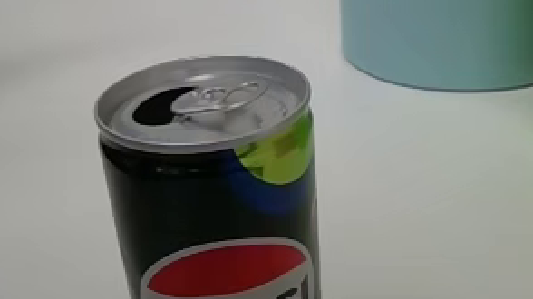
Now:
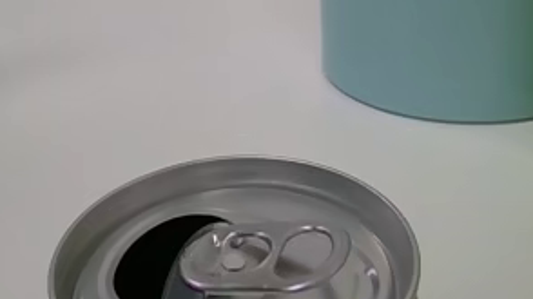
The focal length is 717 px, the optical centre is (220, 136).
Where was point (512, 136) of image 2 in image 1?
[492, 102]
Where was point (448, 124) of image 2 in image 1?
[440, 92]
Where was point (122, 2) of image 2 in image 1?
out of view
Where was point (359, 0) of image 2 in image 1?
out of view
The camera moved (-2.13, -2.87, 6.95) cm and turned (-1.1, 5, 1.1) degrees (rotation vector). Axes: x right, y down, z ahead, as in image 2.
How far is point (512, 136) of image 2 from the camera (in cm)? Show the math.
In image 1: (492, 102)
Lens distortion: small
Corrected for the turn = (492, 102) rotated by (1.1, -5, -1.1) degrees = (422, 85)
Disparity in x = 422 - 512 = -90 px
Pixels from centre = 422 - 220 = 202 px
Depth = (focal length * move right - pixels from centre * move ahead) / disparity = (717 * (-2.13) - 202 * 6.95) / (-90) = (-1527.21 - 1403.9) / (-90) = -2931.11 / (-90) = 32.6 cm
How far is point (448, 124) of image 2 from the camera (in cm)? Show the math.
In image 1: (440, 92)
Lens distortion: small
Corrected for the turn = (440, 92) rotated by (1.1, -5, -1.1) degrees = (372, 76)
Disparity in x = 372 - 448 = -76 px
Pixels from centre = 372 - 220 = 152 px
Depth = (focal length * move right - pixels from centre * move ahead) / disparity = (717 * (-2.13) - 152 * 6.95) / (-76) = (-1527.21 - 1056.4) / (-76) = -2583.61 / (-76) = 34.0 cm
